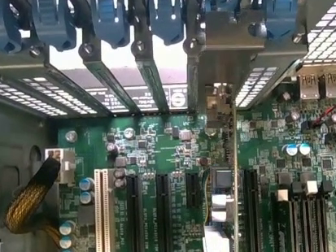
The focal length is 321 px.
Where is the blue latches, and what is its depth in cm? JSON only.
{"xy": [106, 11], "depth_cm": 10.9}
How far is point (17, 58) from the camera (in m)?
0.123
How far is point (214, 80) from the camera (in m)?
0.152
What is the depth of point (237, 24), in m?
0.121
